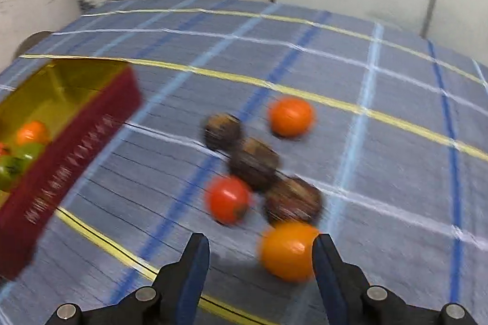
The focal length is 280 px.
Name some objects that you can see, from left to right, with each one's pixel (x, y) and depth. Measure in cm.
- green fruit: [28, 153], 19.0 cm
- orange fruit: [34, 131], 21.1 cm
- dark brown mushroom: [223, 132], 21.8 cm
- red tomato: [228, 198], 16.8 cm
- dark brown mushroom: [254, 162], 18.2 cm
- orange fruit: [285, 251], 14.3 cm
- orange fruit: [288, 116], 22.0 cm
- dark brown mushroom: [293, 198], 17.1 cm

